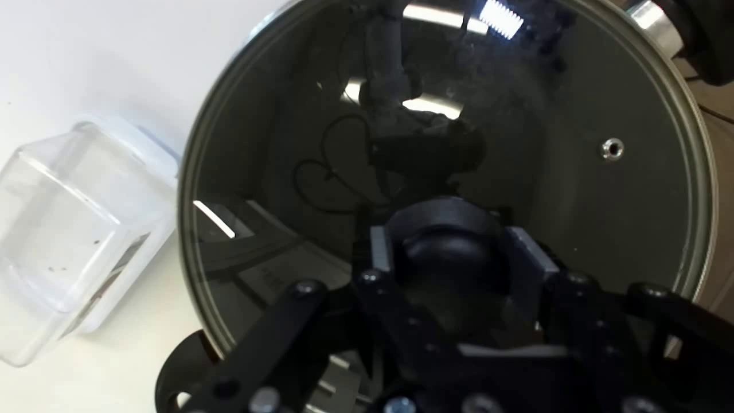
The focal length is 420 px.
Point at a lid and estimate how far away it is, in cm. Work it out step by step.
Location: (572, 151)
Opposite edges: (180, 187), (701, 124)
Span in the image = √((701 - 180)² + (187 - 124)²) = 525 px
Physical span ≈ 25.3 cm
Distance from the camera = focal length · physical span / span in the image = 420 · 25.3 / 525 = 20.2 cm
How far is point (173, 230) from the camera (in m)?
0.326
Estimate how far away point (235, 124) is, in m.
0.209
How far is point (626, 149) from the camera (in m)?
0.203
